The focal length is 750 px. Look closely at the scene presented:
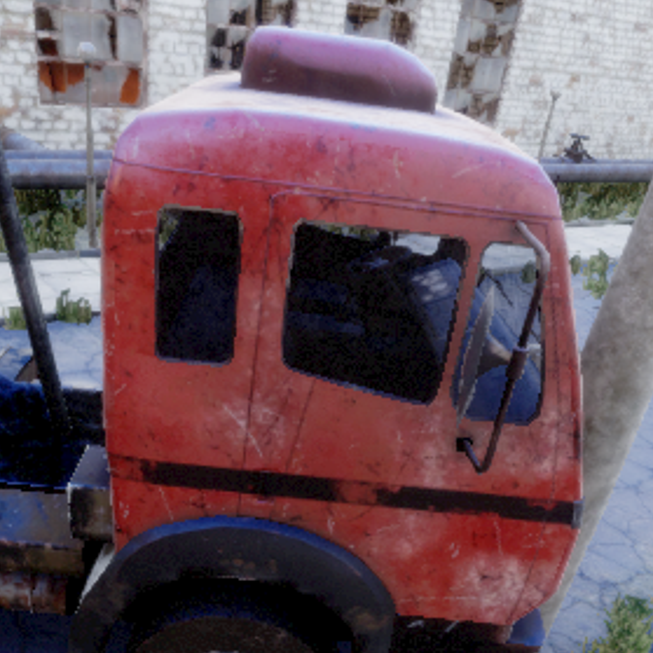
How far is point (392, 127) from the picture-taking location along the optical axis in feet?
10.3

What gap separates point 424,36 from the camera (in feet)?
85.4

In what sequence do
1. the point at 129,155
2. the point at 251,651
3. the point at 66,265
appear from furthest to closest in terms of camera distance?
1. the point at 66,265
2. the point at 251,651
3. the point at 129,155

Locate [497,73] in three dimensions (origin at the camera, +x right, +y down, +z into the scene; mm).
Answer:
(5968, -8534, 29721)

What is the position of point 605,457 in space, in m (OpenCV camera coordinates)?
(1.72, 0.85, 4.69)

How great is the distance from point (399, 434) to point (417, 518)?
47 cm

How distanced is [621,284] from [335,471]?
2165 mm

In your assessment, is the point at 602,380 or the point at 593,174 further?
the point at 593,174

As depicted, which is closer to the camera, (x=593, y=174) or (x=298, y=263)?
(x=298, y=263)

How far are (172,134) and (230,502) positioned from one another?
5.29 ft

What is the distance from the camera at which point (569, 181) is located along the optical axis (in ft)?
84.7

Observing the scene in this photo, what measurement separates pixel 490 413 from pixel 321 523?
978mm

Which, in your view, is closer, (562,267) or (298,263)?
(562,267)

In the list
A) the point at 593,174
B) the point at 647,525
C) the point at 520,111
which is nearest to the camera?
the point at 647,525

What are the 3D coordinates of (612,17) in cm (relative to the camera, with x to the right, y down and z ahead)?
(1024, -1067, 3098)

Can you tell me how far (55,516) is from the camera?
4199 mm

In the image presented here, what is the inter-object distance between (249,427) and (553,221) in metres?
1.51

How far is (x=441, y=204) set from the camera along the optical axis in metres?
3.11

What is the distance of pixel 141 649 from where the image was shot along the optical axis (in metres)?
3.88

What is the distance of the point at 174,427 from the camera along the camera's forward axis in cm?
334

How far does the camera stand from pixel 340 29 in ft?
79.0

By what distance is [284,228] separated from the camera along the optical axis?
3099mm

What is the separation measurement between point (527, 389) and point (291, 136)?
1.70 meters
